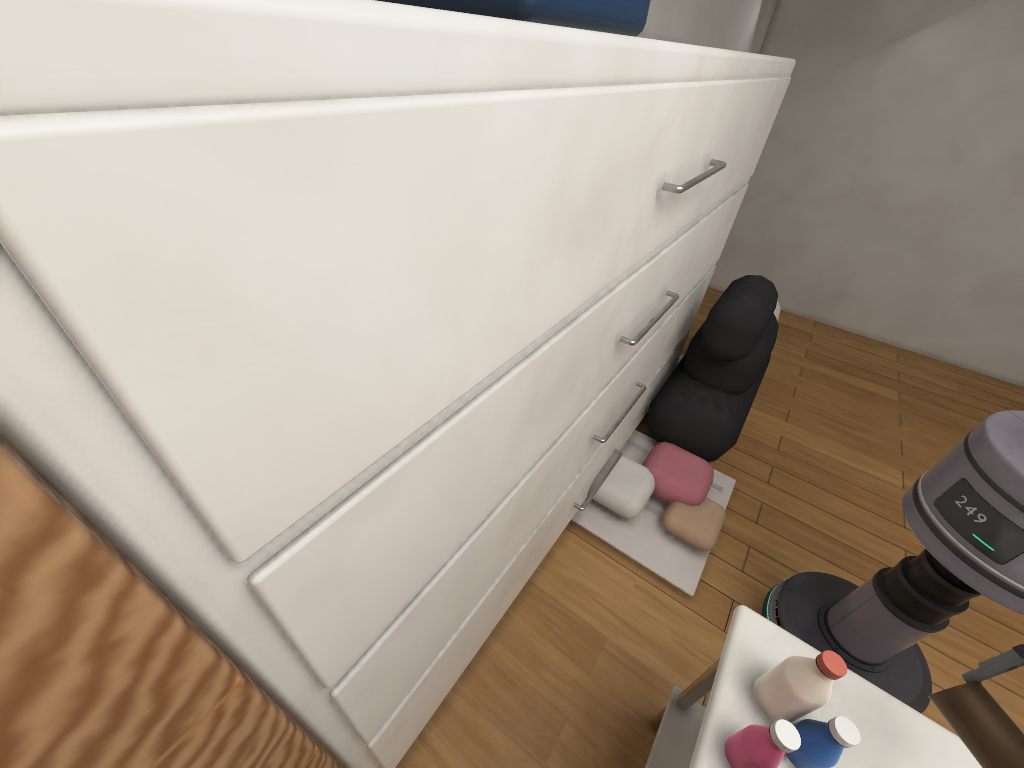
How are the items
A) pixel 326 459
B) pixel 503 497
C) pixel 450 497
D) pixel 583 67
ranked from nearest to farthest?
pixel 326 459, pixel 583 67, pixel 450 497, pixel 503 497

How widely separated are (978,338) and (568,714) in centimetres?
369.8

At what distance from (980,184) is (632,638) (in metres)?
3.40

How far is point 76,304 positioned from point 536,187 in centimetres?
44.4

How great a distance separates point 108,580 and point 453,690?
1.34m

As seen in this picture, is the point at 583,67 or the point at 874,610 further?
the point at 874,610

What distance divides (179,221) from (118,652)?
0.32 meters

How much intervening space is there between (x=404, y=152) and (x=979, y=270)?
3.98 metres

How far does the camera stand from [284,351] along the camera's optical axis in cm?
32.9

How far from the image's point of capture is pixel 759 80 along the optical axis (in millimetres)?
1221

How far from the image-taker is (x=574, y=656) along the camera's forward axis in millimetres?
1422

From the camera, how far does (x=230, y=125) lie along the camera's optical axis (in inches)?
9.44

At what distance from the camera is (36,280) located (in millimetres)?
205

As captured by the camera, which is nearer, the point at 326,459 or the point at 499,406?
the point at 326,459

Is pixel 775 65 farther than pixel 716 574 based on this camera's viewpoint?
No

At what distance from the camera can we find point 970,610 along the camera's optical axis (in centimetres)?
163.8

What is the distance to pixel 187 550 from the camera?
0.35 meters

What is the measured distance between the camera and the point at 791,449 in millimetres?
2254

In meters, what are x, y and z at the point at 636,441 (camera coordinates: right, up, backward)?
(0.654, -0.302, -2.187)

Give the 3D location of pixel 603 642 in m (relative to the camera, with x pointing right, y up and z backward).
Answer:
(0.321, -0.907, -1.461)

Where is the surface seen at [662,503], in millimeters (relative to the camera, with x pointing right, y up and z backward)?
(686, -545, -1898)

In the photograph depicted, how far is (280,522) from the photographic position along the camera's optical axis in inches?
15.86

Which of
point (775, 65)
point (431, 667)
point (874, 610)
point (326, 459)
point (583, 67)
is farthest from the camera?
point (775, 65)
